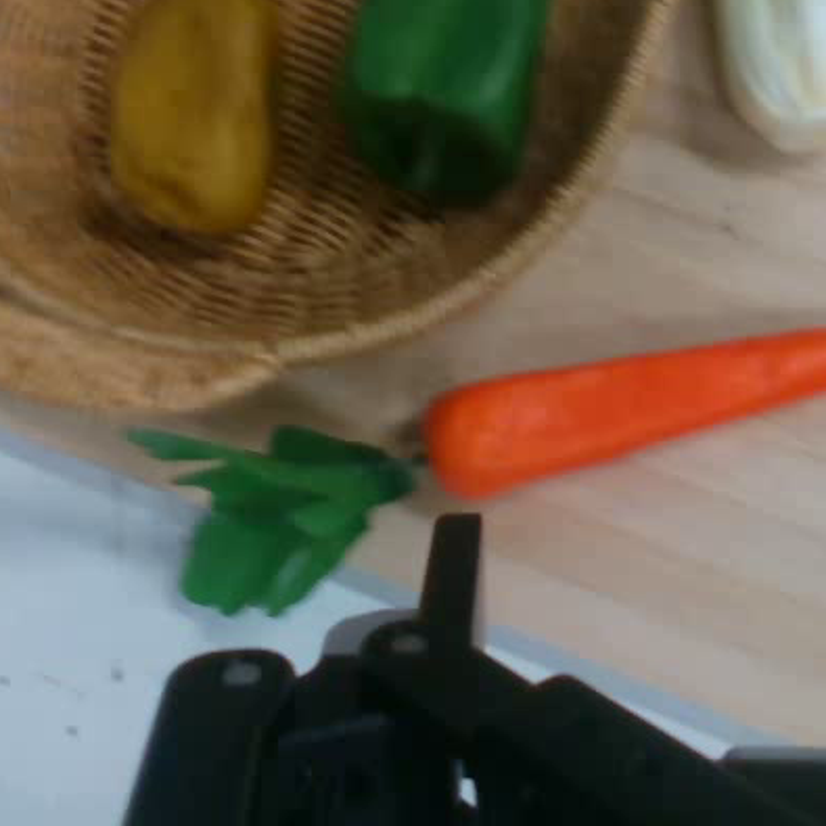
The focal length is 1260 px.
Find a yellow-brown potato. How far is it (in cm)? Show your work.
Pixel: (193, 101)
Endpoints: (109, 100), (270, 106)
Span in pixels = sqrt((270 - 109)**2 + (106 - 100)**2) = 161 px
Physical span ~ 5.3 cm
Distance from the camera = focal length * physical span / span in pixels = 1260 * 5.3 / 161 = 41.5 cm
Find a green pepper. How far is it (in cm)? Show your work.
Pixel: (448, 59)
Endpoints: (345, 45), (535, 86)
Span in pixels = sqrt((535 - 345)**2 + (86 - 45)**2) = 194 px
Physical span ~ 6.4 cm
Distance from the camera = focal length * physical span / span in pixels = 1260 * 6.4 / 194 = 41.6 cm
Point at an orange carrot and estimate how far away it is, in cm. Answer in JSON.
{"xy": [663, 404], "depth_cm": 42.6}
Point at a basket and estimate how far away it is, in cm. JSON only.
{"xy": [86, 354], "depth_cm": 35.3}
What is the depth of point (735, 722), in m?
0.42
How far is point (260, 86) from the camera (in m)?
0.43
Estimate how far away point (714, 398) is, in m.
0.43
